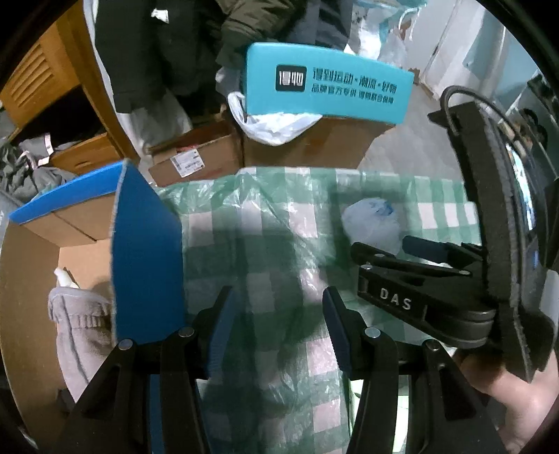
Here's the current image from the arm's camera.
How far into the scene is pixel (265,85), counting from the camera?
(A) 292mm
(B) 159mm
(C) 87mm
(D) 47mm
A
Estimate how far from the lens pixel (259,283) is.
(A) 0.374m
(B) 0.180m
B
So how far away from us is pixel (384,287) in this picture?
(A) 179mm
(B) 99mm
B
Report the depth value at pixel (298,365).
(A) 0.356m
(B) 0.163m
B
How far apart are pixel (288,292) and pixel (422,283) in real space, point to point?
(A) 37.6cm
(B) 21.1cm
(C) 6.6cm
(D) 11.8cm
D
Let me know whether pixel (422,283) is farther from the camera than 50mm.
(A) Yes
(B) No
A
